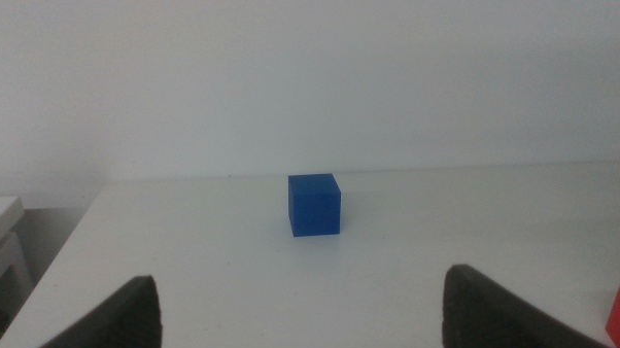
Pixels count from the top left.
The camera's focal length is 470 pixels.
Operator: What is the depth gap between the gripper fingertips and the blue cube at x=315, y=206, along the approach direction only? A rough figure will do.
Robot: 35cm along the approach axis.
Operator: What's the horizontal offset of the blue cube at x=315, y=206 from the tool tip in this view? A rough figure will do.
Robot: Looks like 2cm right.
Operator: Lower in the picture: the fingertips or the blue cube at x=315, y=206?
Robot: In the picture, the fingertips appear lower than the blue cube at x=315, y=206.
